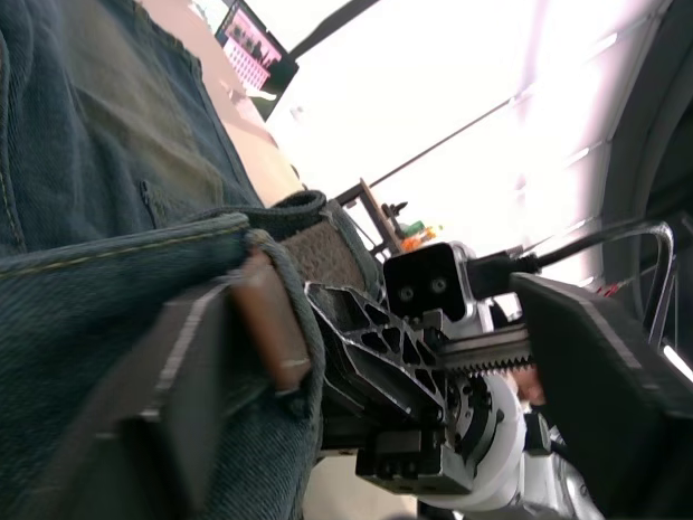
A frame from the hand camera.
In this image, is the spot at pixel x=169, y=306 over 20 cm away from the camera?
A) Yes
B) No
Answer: B)
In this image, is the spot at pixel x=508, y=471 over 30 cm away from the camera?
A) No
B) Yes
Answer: A)
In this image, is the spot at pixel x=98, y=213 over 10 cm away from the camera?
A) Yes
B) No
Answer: A)
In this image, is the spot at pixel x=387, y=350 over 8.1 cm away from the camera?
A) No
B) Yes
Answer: B)
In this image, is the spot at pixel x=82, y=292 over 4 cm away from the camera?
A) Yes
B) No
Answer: A)
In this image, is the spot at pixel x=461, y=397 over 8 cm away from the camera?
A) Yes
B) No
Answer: A)
